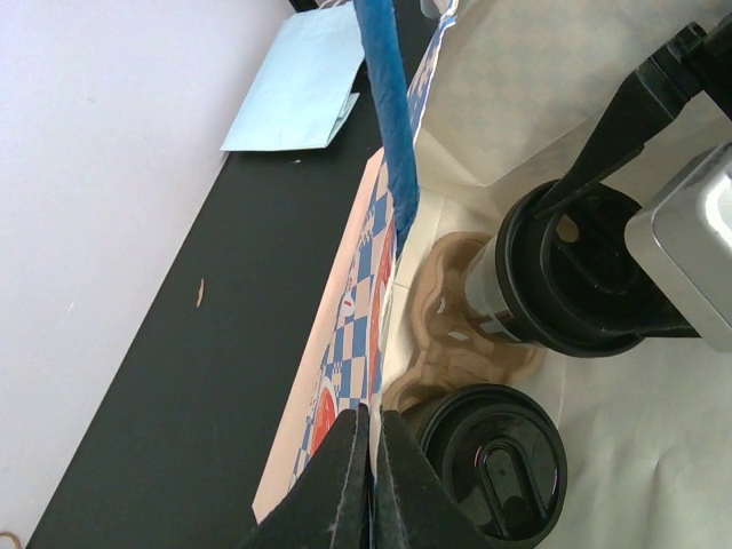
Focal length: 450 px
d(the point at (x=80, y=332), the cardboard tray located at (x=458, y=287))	20.2 inches
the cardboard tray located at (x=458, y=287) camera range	13.3 inches
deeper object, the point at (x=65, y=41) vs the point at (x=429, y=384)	the point at (x=65, y=41)
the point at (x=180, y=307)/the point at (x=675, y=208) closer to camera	the point at (x=675, y=208)
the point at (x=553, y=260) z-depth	7.8 inches
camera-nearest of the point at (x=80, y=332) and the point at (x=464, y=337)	the point at (x=464, y=337)
